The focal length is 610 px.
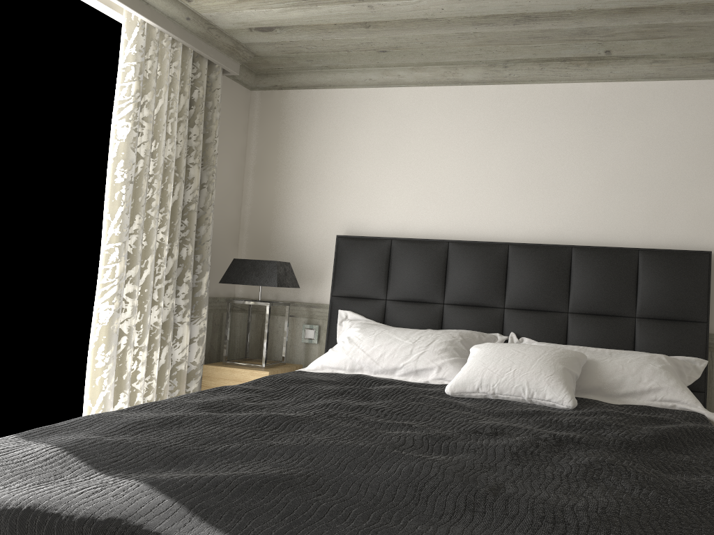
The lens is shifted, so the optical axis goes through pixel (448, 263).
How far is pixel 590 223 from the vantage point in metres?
3.87

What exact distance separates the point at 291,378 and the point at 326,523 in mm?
1878

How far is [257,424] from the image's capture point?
2100 mm

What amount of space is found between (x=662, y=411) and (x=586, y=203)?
4.79ft

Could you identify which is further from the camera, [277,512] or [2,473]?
[2,473]

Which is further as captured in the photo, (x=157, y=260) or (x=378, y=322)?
(x=378, y=322)

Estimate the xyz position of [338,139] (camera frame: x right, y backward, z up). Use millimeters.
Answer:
(-784, -4351, 881)

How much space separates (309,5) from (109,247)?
1.69 metres

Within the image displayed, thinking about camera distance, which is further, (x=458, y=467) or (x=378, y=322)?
(x=378, y=322)

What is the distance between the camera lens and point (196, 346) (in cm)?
387

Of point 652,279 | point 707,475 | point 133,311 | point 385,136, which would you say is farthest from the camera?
point 385,136

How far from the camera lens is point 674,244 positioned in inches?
147

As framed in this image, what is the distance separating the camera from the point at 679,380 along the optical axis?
3127 mm

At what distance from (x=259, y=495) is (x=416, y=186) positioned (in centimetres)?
297

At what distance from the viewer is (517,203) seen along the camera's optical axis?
3998 millimetres

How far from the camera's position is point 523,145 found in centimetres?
401

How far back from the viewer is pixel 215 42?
3.75 meters

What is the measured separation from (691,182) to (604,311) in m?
0.96

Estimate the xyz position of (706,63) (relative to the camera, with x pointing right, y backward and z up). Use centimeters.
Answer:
(155, -366, 120)

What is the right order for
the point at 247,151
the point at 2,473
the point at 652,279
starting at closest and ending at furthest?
the point at 2,473 < the point at 652,279 < the point at 247,151

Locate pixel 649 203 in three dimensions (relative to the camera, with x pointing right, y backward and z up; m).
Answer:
(1.25, -3.79, 0.37)

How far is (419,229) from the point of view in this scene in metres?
4.16

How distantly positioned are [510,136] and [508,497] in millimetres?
2914
